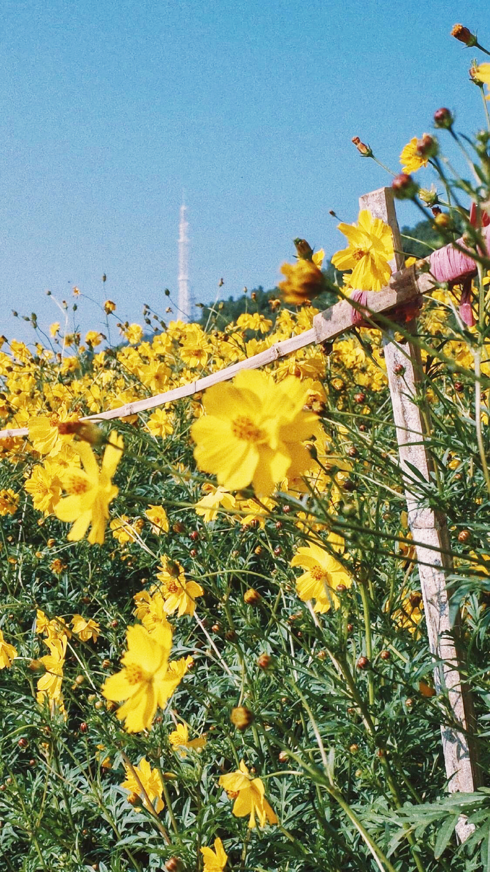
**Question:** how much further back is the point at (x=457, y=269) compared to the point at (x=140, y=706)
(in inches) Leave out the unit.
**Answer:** 3.6

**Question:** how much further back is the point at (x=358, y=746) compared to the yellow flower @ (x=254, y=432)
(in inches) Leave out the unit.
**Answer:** 9.1

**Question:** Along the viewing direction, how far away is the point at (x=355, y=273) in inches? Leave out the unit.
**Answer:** 27.3

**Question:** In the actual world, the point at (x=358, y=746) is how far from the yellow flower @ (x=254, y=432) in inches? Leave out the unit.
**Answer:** 12.5

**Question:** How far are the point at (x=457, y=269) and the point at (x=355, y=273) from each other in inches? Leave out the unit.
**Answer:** 2.6

